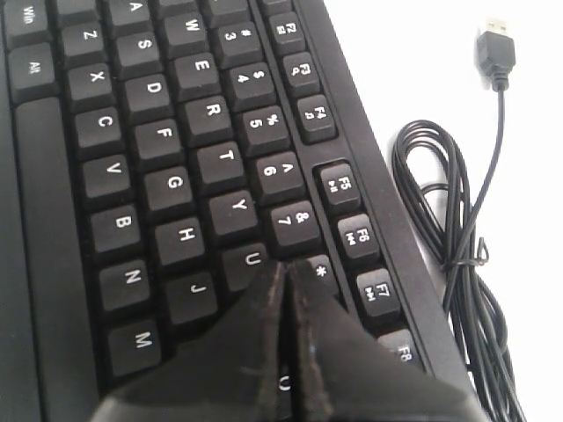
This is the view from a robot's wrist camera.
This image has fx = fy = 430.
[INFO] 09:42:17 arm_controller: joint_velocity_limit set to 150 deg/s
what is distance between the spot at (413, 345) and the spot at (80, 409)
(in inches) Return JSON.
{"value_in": 4.0}
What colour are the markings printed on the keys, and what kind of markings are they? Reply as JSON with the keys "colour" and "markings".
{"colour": "white", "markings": "letters, numbers and symbols"}
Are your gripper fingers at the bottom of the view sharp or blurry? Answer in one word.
Blurry
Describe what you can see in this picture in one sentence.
A black computer keyboard lies on a white surface beside its bundled black USB cable, with dark gripper fingers blurred at the bottom edge.
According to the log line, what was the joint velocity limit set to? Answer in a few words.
150 deg/s
